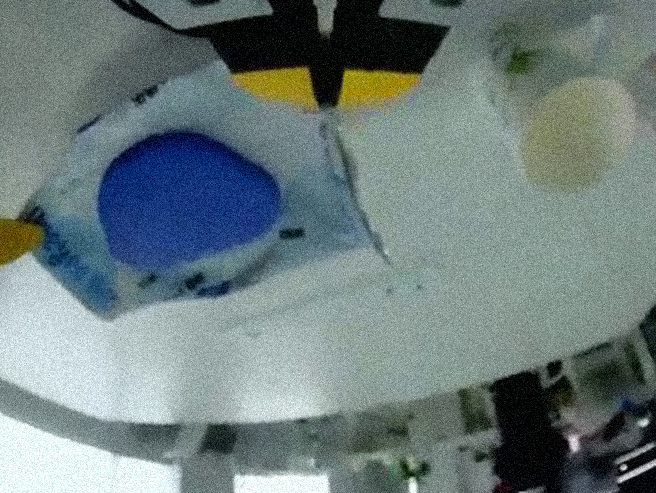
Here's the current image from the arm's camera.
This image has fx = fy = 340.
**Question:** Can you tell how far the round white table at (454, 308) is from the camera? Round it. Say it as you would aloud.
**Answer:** sixteen inches

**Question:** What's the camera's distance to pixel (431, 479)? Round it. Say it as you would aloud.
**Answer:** one hundred sixty-seven inches

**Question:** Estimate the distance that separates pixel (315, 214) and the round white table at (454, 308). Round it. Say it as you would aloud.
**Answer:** thirteen inches

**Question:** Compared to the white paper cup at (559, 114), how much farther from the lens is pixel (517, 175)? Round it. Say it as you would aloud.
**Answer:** five inches

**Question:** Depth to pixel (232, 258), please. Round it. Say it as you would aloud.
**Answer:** eight inches

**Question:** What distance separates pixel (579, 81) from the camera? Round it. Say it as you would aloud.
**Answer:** four inches

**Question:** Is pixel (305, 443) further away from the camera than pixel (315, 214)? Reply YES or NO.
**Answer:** YES

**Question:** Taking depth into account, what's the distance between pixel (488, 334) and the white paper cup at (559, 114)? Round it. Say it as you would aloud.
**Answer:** eighteen inches

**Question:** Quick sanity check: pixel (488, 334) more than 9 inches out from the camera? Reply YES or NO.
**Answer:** YES

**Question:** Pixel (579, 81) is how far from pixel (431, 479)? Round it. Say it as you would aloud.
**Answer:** two hundred twenty-five inches

